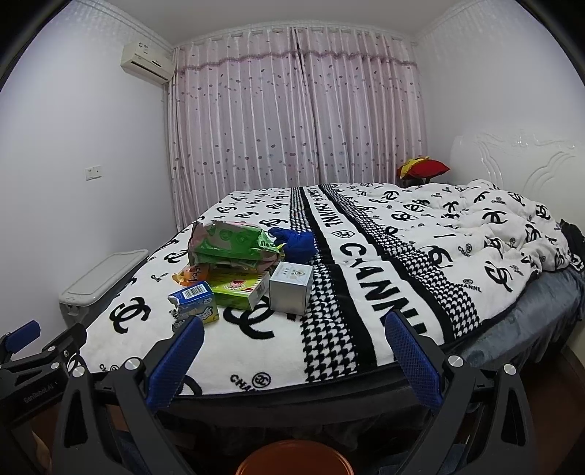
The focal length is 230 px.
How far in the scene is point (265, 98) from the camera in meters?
2.033

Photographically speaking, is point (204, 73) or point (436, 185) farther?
point (204, 73)

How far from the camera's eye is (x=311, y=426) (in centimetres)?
32.8

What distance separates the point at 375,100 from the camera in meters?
2.008

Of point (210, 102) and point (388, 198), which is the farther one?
point (210, 102)

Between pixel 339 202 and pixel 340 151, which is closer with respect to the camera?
pixel 339 202

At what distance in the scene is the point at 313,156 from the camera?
2282 mm

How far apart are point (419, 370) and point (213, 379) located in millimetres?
295

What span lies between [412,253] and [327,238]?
246 millimetres

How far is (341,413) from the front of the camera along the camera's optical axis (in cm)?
29.9

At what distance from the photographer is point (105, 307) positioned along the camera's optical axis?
2.798 feet

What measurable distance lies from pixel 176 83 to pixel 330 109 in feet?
6.079

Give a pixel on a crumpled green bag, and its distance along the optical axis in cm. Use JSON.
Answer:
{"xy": [230, 243], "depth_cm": 40.3}

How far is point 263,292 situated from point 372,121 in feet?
8.232

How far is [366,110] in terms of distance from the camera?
2070 mm

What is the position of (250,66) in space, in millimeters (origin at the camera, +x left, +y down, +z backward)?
(495, -2115, -1852)

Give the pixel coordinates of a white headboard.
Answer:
[519, 164]

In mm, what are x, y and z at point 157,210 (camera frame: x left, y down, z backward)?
(1463, -461, -2054)

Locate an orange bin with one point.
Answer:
(293,459)

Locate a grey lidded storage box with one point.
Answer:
(99, 281)

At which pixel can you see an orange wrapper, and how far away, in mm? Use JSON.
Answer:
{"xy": [192, 274], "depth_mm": 398}

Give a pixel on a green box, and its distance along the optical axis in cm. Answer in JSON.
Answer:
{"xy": [240, 291], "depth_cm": 37.4}

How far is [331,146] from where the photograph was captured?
225.3cm
